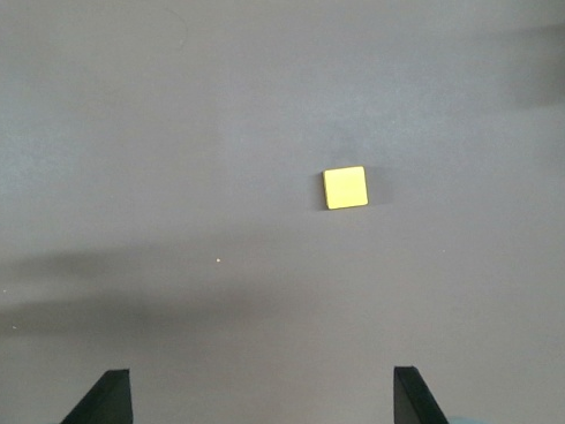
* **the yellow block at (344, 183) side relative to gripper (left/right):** right
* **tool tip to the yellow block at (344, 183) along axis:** 16 inches
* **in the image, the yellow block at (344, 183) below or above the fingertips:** above
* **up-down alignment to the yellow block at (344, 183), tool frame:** up by 2 inches
